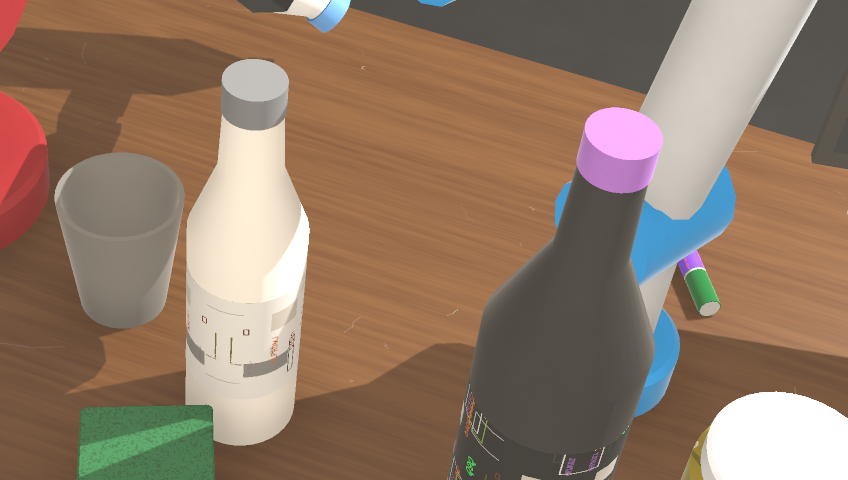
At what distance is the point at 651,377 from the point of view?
0.84 m

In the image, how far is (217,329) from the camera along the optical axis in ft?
2.47

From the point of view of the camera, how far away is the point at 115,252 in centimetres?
80.9

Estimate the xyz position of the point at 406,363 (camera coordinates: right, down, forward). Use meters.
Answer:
(-0.010, 0.071, 0.873)

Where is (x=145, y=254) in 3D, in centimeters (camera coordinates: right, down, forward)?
(-15.1, 0.8, 81.8)

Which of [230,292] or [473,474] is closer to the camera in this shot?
[473,474]

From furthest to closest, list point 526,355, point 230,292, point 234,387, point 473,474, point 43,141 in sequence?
point 43,141, point 234,387, point 230,292, point 473,474, point 526,355

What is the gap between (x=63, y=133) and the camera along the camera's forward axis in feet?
3.20

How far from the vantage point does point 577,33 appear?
224.8 centimetres

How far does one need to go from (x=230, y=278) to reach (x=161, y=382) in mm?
142

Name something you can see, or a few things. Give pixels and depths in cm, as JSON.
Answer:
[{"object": "bottle", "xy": [568, 328], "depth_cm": 61.3}, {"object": "battery", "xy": [699, 284], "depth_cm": 92.7}]

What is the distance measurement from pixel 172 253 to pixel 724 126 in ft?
1.05

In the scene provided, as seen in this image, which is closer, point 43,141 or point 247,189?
point 247,189

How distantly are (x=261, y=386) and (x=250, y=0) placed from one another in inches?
10.07

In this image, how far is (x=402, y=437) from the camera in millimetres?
835

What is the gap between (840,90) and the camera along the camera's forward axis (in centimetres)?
82.2

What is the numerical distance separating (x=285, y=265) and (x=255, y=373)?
0.08 m

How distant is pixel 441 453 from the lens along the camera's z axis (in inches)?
32.68
